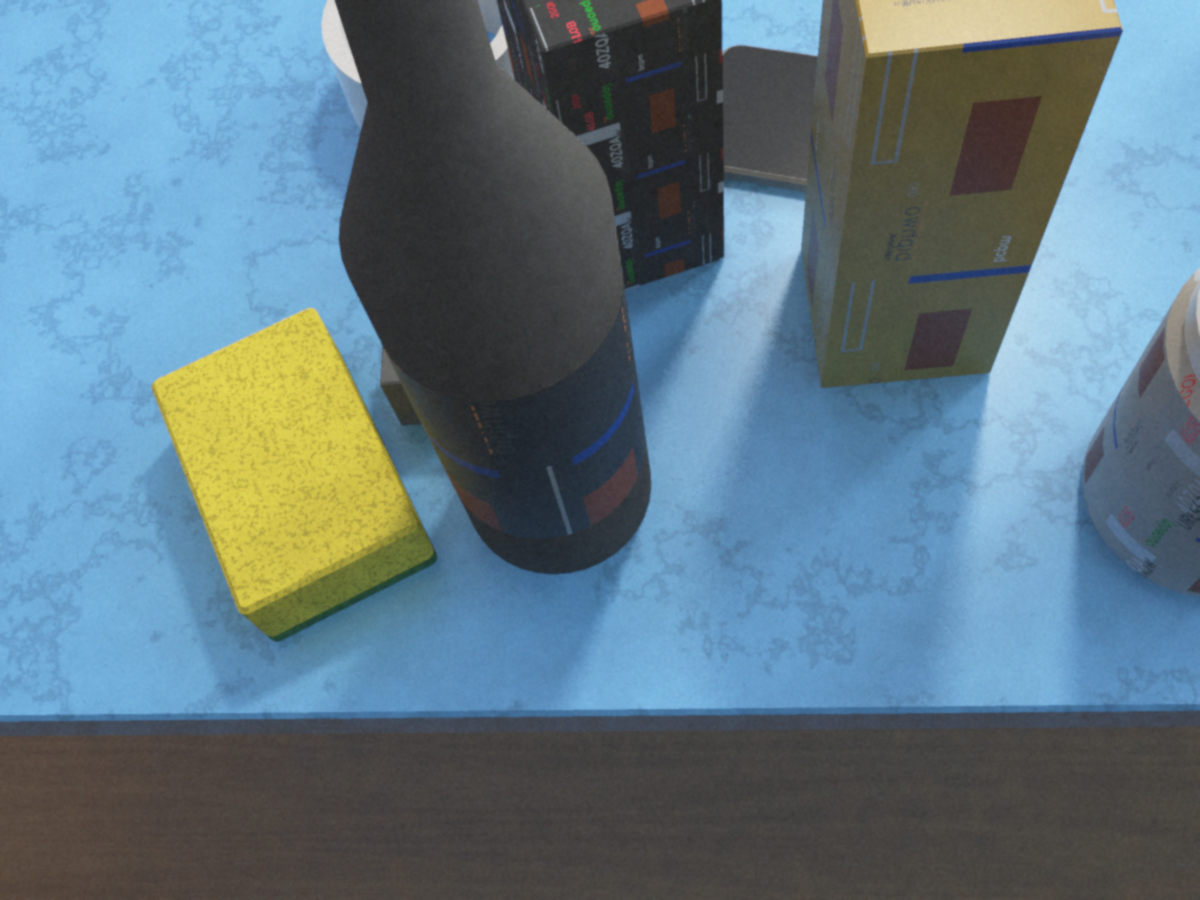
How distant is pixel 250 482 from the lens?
485 mm

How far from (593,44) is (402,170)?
139 mm

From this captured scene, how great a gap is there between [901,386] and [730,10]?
218mm

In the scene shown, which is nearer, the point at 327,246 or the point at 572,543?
the point at 572,543

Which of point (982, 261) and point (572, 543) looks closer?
point (982, 261)

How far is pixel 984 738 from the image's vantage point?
114.2 centimetres

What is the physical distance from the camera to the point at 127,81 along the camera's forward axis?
2.066 ft

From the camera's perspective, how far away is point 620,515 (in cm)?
47.4

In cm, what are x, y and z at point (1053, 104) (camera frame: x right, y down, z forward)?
(13.2, -10.0, 36.7)

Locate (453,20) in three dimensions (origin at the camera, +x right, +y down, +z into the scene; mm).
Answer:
(-31, -91, 267)

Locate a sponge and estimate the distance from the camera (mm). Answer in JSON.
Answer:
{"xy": [291, 476], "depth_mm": 484}

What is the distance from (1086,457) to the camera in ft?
1.597

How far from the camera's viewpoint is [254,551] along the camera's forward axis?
472 millimetres

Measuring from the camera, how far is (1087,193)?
549 millimetres

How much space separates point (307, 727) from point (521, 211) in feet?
0.885

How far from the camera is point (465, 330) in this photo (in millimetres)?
329

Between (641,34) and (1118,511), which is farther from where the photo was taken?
(1118,511)

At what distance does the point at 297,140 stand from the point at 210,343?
0.113 meters
